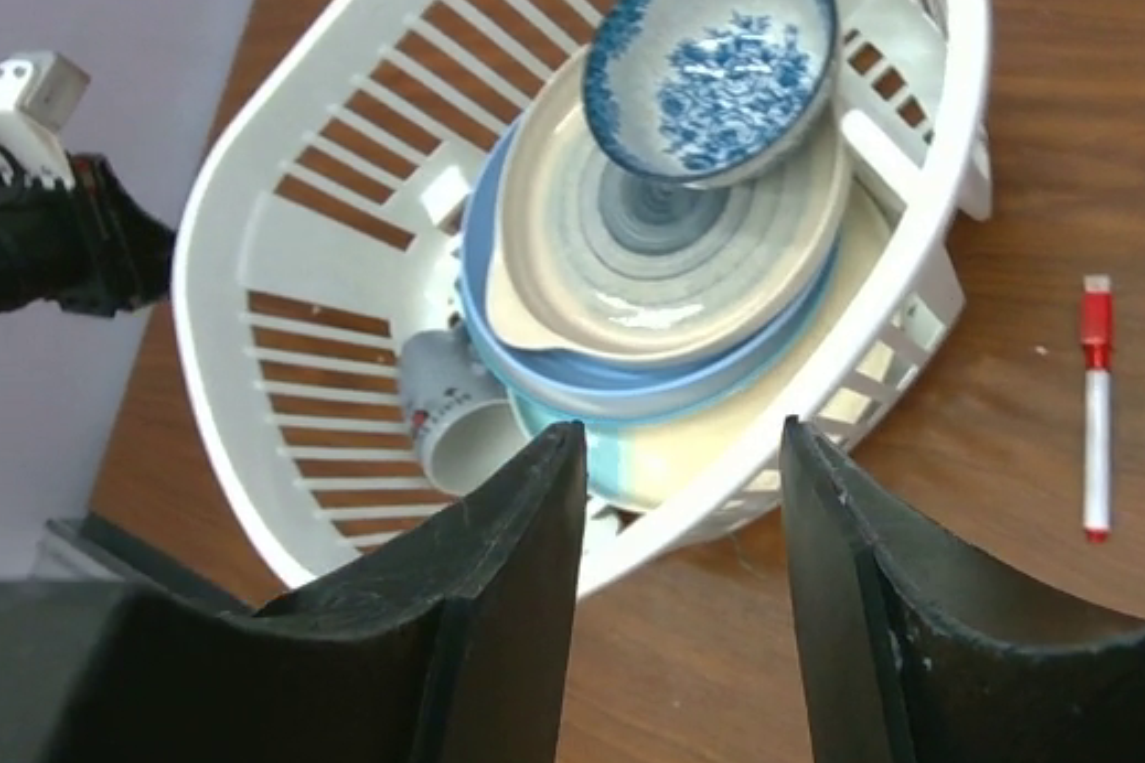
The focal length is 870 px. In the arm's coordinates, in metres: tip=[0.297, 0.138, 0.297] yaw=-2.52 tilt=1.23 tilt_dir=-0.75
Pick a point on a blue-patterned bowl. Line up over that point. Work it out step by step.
Blue-patterned bowl: pixel (711, 58)
Spot straight below the gripper: (996, 533)
Error right in the image ≈ -0.093 m
Error up in the image ≈ 0.222 m
Image right, in the arm's axes = (cos(yaw), sin(yaw)) = (cos(-2.52), sin(-2.52)) = (-0.813, -0.582)
Image up, in the arm's axes = (-sin(yaw), cos(yaw)) = (0.582, -0.813)
Move = error right · image right + error up · image up = -0.093 · (-0.813, -0.582) + 0.222 · (0.582, -0.813) = (0.205, -0.126) m
Target = tip + move = (0.297, 0.138) + (0.205, -0.126) = (0.502, 0.012) m
Distance to move = √(0.205² + (-0.126)²) = 0.241 m
Already lined up (within 0.02 m)? 0.241 ≥ 0.02, so no
